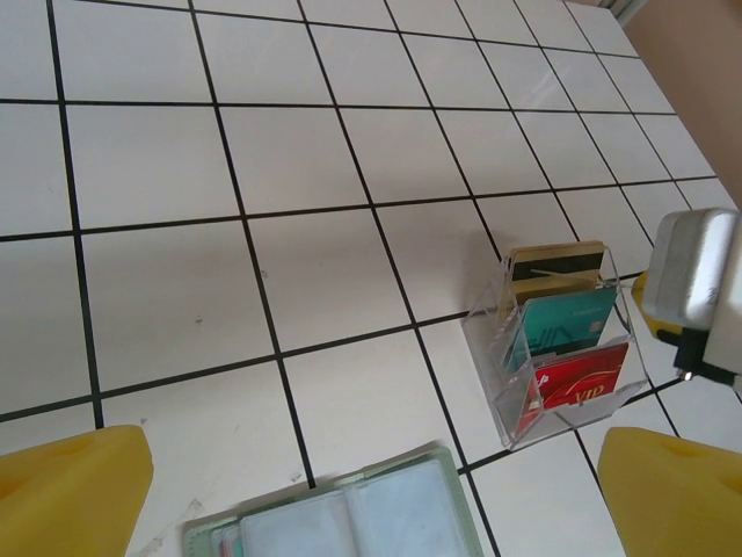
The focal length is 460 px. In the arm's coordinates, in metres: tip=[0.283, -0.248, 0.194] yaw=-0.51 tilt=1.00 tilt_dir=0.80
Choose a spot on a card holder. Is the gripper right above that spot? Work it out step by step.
Card holder: at (348, 522)
Spot straight below the gripper: (245, 493)
Error right in the picture: about 0.057 m
Error up in the picture: about -0.014 m
Picture right, in the arm's axes = (cos(yaw), sin(yaw)) = (cos(-0.51), sin(-0.51)) = (0.873, -0.488)
Picture up, in the arm's axes = (-sin(yaw), cos(yaw)) = (0.488, 0.873)
Move = error right * picture right + error up * picture up = 0.057 * (0.873, -0.488) + (-0.014) * (0.488, 0.873) = (0.043, -0.040) m
New position = tip + move = (0.283, -0.248) + (0.043, -0.040) = (0.326, -0.288) m
Distance to move = sqrt(0.043^2 + (-0.040)^2) = 0.059 m
Lined up (within 0.02 m)? 0.059 >= 0.02, so no
